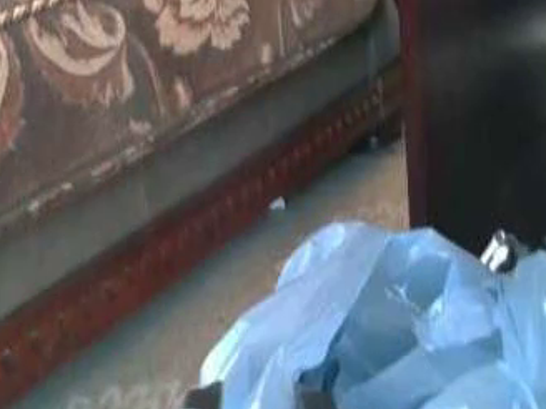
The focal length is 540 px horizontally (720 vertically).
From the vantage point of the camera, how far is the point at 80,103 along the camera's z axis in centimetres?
65.0

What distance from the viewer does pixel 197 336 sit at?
891 mm

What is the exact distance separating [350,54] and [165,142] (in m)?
0.590

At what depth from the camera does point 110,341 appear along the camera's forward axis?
915 mm

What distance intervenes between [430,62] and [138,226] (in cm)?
45.5

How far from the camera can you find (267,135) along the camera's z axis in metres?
1.051

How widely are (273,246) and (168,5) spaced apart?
457 millimetres

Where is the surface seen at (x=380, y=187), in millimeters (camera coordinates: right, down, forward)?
(237, -29, 1235)

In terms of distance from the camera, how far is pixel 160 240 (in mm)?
852

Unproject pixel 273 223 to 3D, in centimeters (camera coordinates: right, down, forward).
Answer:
(0.0, 3.1, 117.5)

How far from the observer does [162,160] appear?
854 millimetres

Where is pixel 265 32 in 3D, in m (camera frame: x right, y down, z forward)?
(-0.014, -0.210, 0.891)

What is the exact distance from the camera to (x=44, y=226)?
2.327ft

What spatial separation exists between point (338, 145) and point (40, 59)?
0.739m

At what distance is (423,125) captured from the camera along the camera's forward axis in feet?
2.362

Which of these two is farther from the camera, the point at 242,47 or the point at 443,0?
the point at 242,47

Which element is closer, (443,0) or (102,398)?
(443,0)

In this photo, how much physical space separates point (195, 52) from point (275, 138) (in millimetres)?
324

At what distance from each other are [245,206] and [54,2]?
0.451 m

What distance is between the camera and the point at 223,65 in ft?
2.693

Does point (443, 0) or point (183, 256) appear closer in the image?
point (443, 0)
